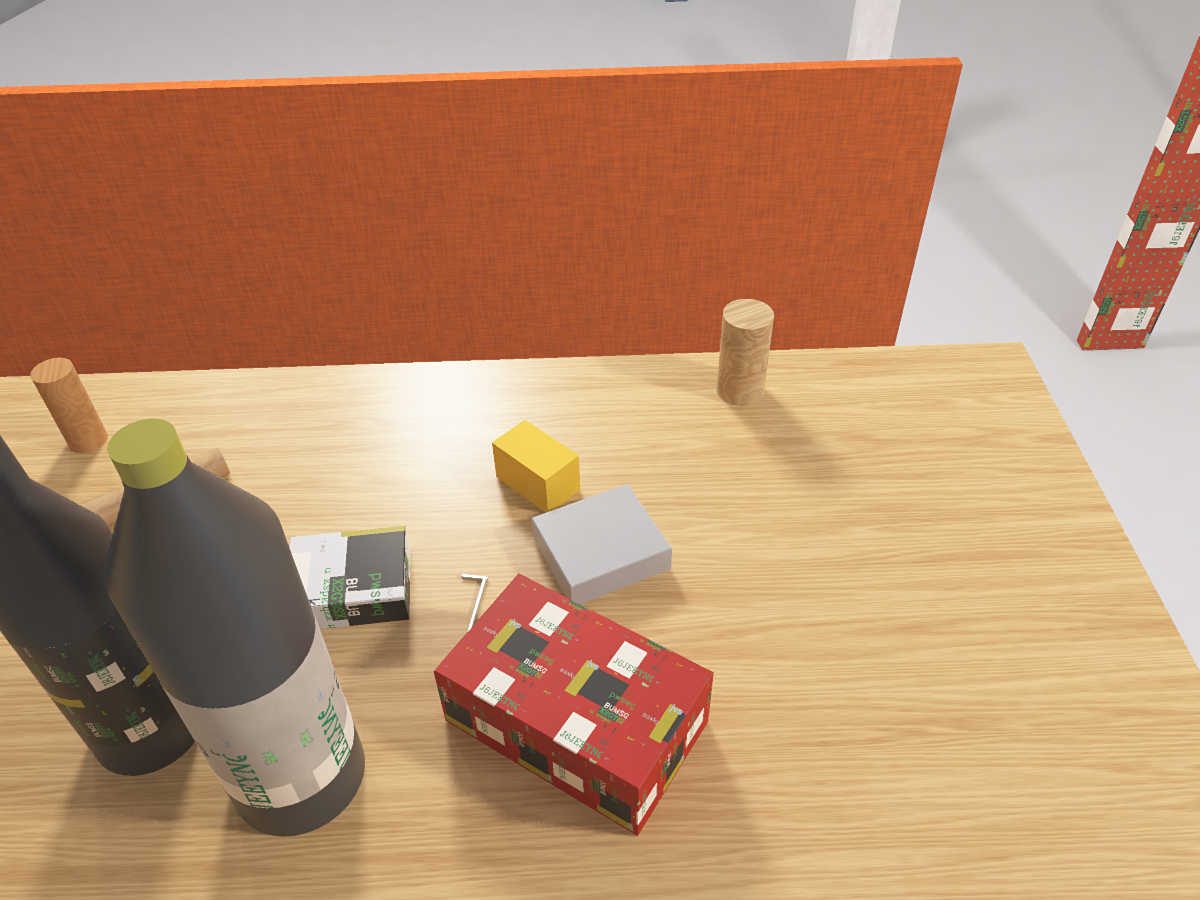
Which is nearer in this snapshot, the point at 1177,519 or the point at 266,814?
the point at 266,814

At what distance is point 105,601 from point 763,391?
0.58 m

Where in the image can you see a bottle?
[230, 634]

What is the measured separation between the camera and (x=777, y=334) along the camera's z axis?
55.30 inches

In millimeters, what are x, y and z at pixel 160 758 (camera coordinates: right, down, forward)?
(-295, 207, 666)

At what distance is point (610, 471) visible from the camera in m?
0.87

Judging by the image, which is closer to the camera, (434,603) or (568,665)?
(568,665)

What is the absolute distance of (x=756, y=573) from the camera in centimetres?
78.3

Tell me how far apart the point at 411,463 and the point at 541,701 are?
31.4 cm

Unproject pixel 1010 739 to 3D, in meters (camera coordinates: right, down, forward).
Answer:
(0.280, 0.198, 0.677)

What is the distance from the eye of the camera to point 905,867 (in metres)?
0.62

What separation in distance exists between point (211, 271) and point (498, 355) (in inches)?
15.54

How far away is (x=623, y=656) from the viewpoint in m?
0.66

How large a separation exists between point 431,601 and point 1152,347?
208.5 centimetres

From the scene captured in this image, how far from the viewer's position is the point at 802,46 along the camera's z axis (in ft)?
11.48

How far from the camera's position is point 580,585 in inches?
29.44

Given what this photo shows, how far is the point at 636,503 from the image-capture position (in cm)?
80.3

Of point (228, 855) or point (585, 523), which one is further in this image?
point (585, 523)

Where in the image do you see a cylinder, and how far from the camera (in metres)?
(69, 405), 0.857 metres
